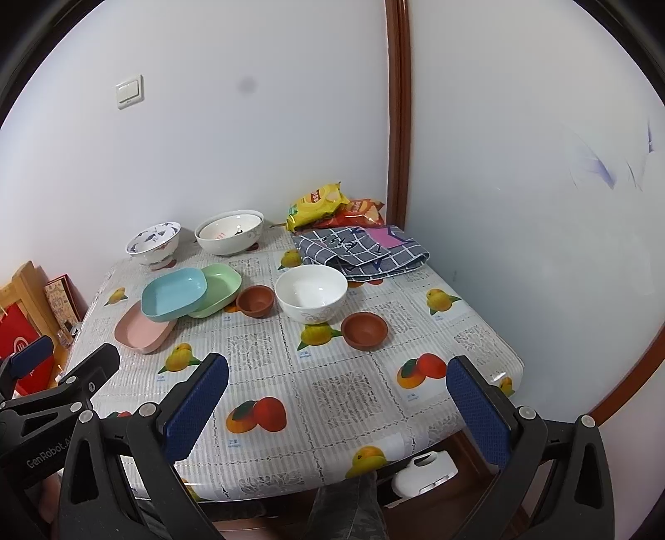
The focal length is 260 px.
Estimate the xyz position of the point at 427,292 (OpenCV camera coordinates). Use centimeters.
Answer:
(18.5, 1.9, 50.5)

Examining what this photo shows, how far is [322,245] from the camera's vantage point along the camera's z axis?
0.54m

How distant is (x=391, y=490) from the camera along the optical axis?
505 mm

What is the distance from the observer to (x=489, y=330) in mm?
413

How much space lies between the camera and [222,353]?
0.38 m

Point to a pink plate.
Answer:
(143,330)

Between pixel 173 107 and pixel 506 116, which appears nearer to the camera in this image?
pixel 506 116

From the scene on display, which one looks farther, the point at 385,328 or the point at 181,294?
the point at 181,294

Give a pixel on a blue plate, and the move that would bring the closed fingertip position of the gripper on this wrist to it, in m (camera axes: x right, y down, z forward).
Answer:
(173, 299), offset (-0.332, -0.003, 0.309)

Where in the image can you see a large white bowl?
(229, 231)

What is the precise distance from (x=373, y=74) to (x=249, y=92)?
0.39m

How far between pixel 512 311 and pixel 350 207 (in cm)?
51.4

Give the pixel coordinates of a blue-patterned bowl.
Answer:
(153, 243)

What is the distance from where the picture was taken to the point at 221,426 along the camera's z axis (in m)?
0.28

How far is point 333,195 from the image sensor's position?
666mm

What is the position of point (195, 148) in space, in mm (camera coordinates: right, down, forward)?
(-410, -386, 577)

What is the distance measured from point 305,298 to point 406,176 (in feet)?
1.87

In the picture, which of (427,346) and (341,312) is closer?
(427,346)

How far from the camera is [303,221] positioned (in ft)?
2.26

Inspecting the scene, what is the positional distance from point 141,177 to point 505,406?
883mm

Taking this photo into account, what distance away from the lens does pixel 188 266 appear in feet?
1.93

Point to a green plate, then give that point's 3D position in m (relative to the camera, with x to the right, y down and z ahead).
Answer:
(217, 289), at (-0.259, 0.013, 0.511)
